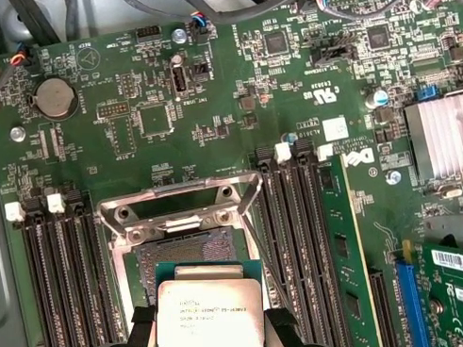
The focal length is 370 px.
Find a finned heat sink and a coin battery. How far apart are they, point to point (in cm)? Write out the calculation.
Finned heat sink: at (452, 139), depth ≈ 19.6 cm
Coin battery: at (57, 97), depth ≈ 19.3 cm
Gap in the image plane ≈ 21.0 cm
Depth gap = 19.6 - 19.3 = 0.3 cm
Distance = sqrt(gap in the image plane^2 + depth gap^2) = sqrt(21.0^2 + 0.3^2) = 21.0 cm
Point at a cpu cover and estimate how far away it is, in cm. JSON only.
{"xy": [173, 198], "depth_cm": 19.9}
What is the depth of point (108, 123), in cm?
19.9
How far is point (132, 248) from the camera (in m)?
0.195
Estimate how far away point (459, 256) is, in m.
0.159
